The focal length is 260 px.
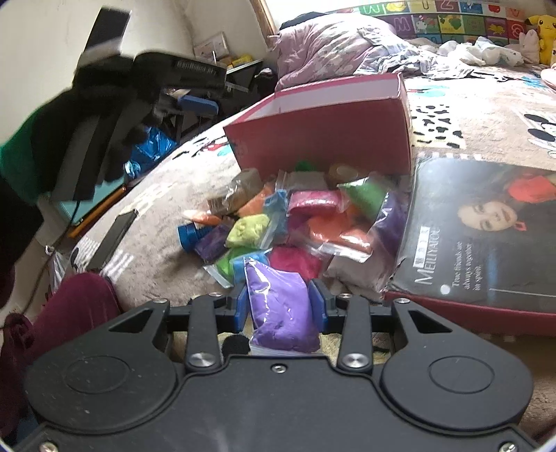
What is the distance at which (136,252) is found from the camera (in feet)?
1.270

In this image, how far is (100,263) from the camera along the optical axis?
0.403 meters

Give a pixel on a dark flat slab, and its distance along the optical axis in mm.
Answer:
[111,240], 450 mm

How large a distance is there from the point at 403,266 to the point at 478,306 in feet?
0.223

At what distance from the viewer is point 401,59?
0.841m

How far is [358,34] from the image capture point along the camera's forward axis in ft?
3.329

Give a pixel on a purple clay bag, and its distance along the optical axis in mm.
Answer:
(278,296), 115 mm

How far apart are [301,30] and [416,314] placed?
1564 millimetres

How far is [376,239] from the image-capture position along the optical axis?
0.689ft

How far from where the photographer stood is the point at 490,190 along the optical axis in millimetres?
198

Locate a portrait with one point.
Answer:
(487, 229)

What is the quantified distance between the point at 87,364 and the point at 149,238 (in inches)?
15.78

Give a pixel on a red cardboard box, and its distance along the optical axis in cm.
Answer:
[323, 129], 31.9 cm

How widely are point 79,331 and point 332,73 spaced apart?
1327 millimetres

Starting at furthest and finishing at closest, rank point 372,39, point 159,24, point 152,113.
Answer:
point 159,24 > point 372,39 > point 152,113

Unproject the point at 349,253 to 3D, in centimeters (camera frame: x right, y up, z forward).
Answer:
(5.8, -2.4, 21.1)

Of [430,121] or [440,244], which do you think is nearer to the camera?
[440,244]

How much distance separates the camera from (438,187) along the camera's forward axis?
0.231m

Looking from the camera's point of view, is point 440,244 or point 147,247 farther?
point 147,247

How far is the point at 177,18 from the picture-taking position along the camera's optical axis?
1661 millimetres

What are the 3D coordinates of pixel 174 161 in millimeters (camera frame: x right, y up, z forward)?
(-323, 196, 739)
